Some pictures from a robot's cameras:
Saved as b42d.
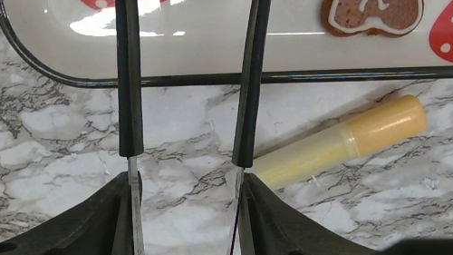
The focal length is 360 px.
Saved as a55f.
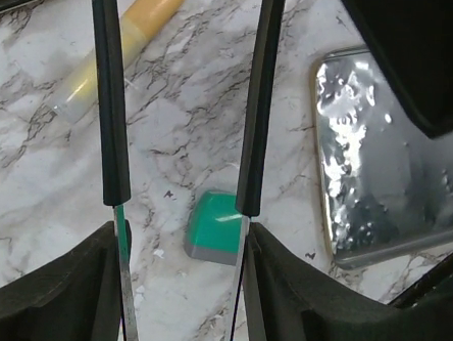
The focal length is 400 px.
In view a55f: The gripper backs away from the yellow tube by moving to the right.
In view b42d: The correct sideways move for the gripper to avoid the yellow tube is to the left.
